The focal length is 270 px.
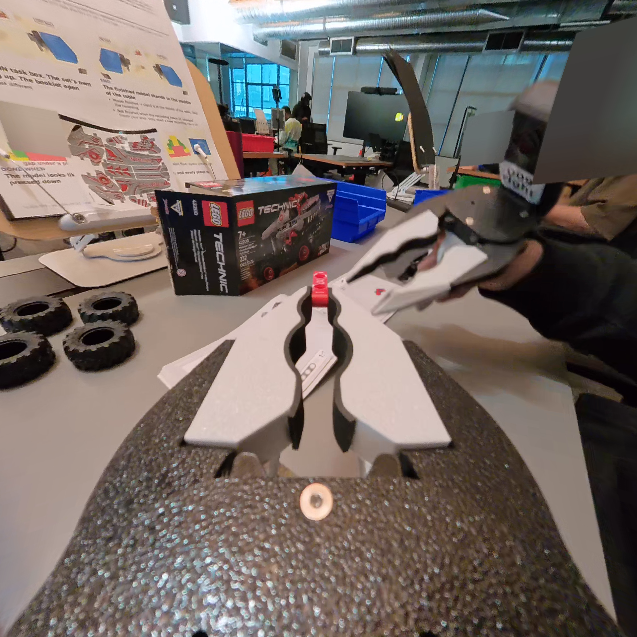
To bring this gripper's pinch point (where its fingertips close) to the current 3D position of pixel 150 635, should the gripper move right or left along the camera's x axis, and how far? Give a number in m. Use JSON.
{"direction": "left", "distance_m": 0.023}

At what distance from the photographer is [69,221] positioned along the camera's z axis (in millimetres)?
299

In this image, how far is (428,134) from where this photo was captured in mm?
1233

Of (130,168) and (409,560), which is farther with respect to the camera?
(130,168)

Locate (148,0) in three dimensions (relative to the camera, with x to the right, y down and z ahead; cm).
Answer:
(-24.3, -45.6, 38.3)

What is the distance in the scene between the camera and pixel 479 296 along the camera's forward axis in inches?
19.02

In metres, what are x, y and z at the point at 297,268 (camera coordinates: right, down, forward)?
(-0.040, -0.093, 0.503)

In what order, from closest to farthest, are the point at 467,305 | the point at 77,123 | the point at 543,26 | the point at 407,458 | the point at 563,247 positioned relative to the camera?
the point at 407,458 → the point at 563,247 → the point at 77,123 → the point at 467,305 → the point at 543,26

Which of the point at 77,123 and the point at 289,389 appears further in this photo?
the point at 77,123

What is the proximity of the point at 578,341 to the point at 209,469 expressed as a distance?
0.370 m

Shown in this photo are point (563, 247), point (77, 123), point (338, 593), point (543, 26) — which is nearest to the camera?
point (338, 593)

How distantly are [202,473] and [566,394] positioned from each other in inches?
15.32

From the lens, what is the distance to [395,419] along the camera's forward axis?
69 millimetres

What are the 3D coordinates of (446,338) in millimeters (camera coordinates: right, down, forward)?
(175, 27, 366)

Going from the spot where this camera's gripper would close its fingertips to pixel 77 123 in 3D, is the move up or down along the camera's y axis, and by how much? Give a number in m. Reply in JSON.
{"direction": "up", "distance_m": 0.215}

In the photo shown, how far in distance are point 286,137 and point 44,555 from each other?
4.930 m

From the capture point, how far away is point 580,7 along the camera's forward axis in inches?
148.95

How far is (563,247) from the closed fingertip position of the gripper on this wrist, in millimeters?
266

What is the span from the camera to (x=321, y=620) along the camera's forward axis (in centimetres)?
3.8

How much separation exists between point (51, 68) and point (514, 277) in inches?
21.67

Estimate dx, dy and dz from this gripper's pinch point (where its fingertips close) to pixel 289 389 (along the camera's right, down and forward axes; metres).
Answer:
(-0.009, 0.035, -0.075)

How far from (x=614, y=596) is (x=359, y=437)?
25.1cm

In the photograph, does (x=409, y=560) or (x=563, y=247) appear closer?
(x=409, y=560)

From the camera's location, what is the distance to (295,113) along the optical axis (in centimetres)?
426.9

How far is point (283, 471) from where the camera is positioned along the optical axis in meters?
0.201

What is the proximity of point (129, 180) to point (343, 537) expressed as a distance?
17.90 inches

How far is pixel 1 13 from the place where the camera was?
0.902 ft
